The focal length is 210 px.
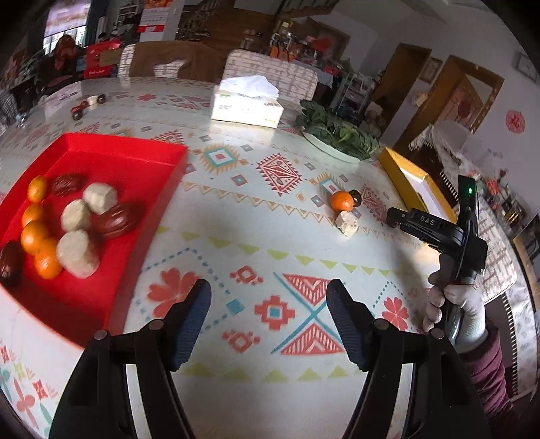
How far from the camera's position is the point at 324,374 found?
148 millimetres

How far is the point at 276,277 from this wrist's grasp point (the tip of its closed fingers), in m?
0.069

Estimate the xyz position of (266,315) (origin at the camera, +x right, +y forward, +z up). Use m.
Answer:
(-0.002, 0.170, -0.077)

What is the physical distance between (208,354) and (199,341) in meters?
0.013

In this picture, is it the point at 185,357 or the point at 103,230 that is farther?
the point at 103,230

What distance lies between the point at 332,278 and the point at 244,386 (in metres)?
0.144

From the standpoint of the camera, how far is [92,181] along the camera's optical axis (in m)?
0.185

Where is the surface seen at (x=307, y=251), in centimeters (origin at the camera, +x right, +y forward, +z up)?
(4.3, 23.0, -2.7)

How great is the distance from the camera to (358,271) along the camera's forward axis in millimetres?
235

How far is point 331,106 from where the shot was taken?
11.178 ft

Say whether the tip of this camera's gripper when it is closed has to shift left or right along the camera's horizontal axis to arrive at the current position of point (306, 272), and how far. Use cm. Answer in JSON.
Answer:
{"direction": "right", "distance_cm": 3.9}

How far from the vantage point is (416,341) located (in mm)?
62

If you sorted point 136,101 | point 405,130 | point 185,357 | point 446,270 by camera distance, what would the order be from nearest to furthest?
point 185,357, point 446,270, point 136,101, point 405,130

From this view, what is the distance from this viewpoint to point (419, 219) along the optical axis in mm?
217

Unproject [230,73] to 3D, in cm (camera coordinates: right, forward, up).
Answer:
(-16.2, 68.1, 64.1)

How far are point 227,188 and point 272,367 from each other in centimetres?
20.5

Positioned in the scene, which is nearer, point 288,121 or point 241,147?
point 241,147

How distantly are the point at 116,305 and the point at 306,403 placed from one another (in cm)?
16.8

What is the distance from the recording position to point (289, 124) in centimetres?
45.5

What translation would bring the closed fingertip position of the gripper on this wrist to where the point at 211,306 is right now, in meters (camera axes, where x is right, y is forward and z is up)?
(-0.048, 0.030, -0.031)

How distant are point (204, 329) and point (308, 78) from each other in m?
0.984

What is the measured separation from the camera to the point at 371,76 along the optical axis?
2.903 m

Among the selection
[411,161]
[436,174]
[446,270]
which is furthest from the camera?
[411,161]

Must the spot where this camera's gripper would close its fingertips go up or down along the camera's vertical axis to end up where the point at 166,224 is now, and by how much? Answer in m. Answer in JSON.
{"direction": "up", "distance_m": 0.038}

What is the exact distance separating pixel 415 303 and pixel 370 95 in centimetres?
413.2

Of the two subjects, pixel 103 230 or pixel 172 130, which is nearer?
pixel 103 230

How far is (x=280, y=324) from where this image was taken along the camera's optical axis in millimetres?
169
